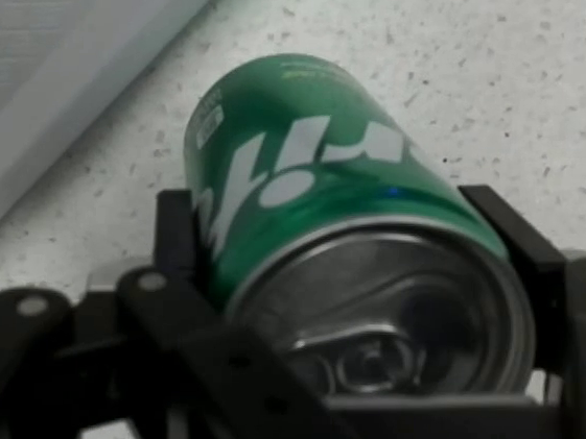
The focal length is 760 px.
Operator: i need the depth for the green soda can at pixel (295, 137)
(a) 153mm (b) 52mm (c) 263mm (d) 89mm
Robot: a
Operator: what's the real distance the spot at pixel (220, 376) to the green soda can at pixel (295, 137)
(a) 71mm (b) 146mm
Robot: a
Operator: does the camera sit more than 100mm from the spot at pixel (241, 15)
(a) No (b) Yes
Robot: b
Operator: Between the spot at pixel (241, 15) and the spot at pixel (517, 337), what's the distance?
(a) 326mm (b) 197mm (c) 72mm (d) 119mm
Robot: d
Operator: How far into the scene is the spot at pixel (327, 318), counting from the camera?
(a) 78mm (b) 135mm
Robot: b
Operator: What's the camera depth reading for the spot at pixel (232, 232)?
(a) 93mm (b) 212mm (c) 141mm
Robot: c
